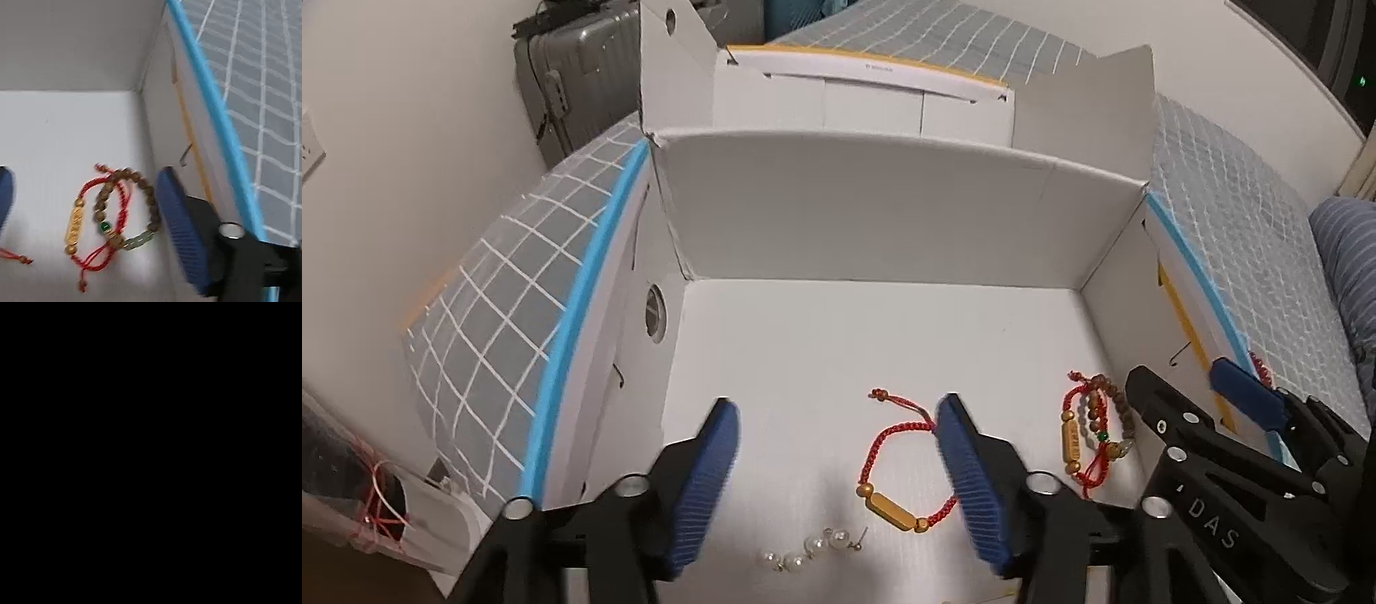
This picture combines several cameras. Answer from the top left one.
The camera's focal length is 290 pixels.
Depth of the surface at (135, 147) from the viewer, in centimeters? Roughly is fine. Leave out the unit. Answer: 25
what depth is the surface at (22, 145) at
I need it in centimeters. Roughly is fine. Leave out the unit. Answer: 23
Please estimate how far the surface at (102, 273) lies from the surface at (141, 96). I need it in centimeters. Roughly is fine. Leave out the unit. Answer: 17
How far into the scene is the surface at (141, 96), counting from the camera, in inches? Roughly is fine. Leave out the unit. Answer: 11
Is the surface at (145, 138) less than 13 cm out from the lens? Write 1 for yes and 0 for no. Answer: 0
